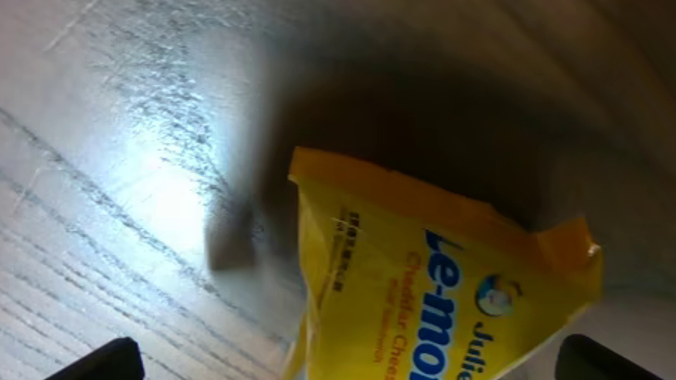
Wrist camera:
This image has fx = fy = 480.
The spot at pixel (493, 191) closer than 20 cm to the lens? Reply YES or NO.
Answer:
YES.
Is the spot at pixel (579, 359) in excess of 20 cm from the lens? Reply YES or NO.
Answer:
NO.
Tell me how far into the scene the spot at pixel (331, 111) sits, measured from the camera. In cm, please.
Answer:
9.9
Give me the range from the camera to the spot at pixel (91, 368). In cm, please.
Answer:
7.9
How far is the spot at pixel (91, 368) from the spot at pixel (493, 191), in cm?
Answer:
8.3
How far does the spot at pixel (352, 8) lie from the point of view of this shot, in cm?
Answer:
9.1
